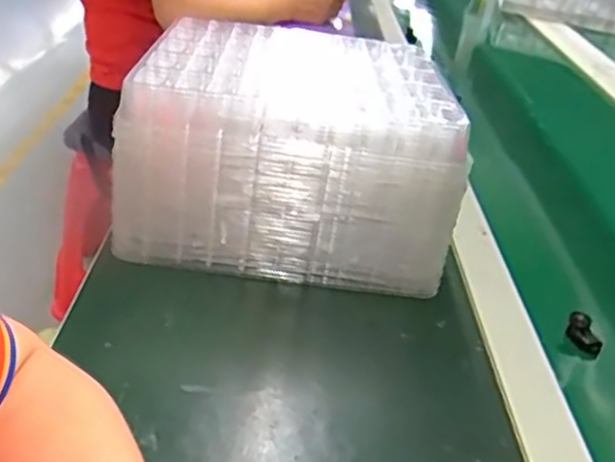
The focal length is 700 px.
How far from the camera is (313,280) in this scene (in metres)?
0.56

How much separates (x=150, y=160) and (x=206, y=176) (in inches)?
1.70

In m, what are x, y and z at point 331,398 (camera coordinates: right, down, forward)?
(0.015, 0.107, 0.452)

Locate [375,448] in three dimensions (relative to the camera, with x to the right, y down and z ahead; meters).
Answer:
(0.040, 0.129, 0.418)

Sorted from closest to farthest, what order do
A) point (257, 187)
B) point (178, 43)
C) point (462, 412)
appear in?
point (462, 412)
point (257, 187)
point (178, 43)

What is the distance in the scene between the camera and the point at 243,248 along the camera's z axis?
1.788 ft

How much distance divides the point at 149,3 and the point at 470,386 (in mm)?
878

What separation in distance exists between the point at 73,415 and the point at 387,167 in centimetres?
28.9

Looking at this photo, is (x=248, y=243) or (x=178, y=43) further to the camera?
(x=178, y=43)

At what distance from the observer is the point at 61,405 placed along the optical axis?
0.31 m

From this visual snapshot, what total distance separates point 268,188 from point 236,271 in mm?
75

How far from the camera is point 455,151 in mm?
509

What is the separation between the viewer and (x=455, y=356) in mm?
515

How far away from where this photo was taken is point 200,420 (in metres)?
0.42

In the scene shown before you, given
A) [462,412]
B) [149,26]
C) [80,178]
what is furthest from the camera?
[80,178]

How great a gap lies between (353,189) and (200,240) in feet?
0.41

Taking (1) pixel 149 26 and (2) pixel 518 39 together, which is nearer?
(1) pixel 149 26

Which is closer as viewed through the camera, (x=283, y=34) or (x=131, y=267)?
(x=131, y=267)

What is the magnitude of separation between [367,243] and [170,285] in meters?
0.15

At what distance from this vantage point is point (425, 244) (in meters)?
0.54

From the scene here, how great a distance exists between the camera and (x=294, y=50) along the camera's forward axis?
726 millimetres

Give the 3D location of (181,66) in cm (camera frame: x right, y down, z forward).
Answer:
(-10.0, -13.1, 55.5)

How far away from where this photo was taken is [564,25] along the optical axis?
1.61 metres
